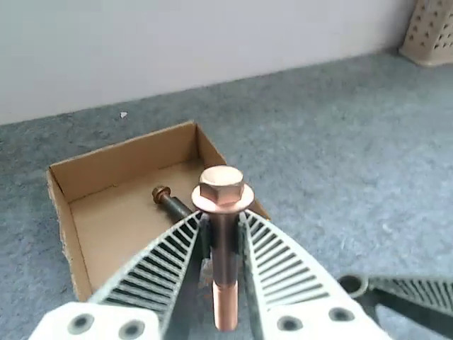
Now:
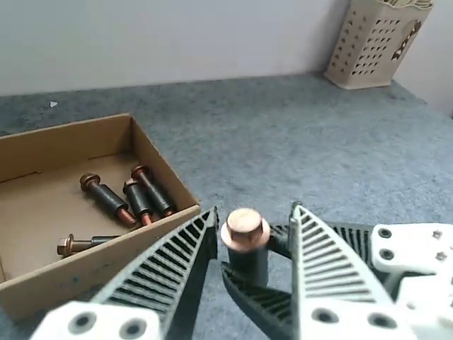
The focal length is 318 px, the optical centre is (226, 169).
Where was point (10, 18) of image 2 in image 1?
[78, 37]
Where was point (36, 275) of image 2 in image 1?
hidden
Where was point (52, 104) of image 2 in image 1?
[122, 114]
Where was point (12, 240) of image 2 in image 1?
[97, 254]
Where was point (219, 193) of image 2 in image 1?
[288, 200]
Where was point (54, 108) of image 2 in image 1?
[125, 119]
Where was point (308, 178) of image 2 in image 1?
[386, 177]
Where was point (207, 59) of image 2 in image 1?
[268, 52]
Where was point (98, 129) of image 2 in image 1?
[165, 142]
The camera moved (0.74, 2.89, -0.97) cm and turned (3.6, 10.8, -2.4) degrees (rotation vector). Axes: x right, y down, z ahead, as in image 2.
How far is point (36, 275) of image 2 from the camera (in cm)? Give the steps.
In image 1: hidden, so can't triangulate
Estimated depth ≈ 20.4 cm
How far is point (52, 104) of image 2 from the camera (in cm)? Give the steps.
In image 1: (122, 114)
Lens distortion: small
Corrected for the turn = (122, 114) rotated by (-3.6, -10.8, 2.4) degrees = (54, 125)
Parallax in y = 125 - 104 = 21 px
Pixels from centre = 125 - 169 = -44 px
Depth = (focal length · move down - pixels from centre · move ahead) / parallax = (318 · 2.89 - (-44) · (-0.97)) / 21 = (919.02 - 42.68) / 21 = 876.34 / 21 = 41.7 cm
